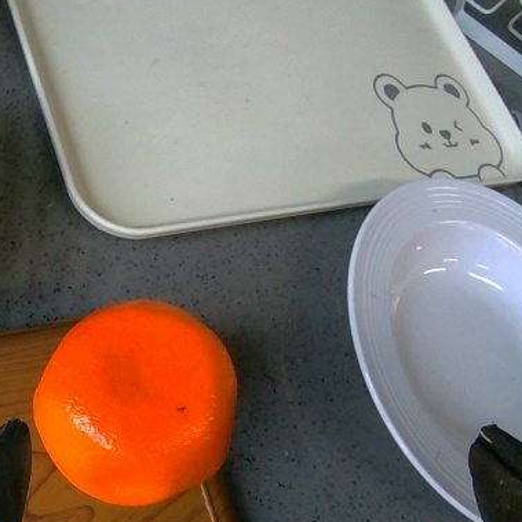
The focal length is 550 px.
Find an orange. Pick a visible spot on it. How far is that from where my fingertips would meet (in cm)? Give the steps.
Where the fingertips would meet: at (247, 440), depth ≈ 10.2 cm
Orange: at (137, 389), depth ≈ 18.1 cm
Ahead = object depth - fingertip depth = 18.1 - 10.2 = 7.9 cm
Right of the fingertips ≈ -2.9 cm
Down from the fingertips ≈ 0.0 cm
Total distance = √(ahead² + right² + down²) = √(7.9² + (-2.9)² + 0.0²) = 8.4 cm
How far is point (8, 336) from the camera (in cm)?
23.4
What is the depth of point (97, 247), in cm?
27.5
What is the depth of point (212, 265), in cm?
29.6
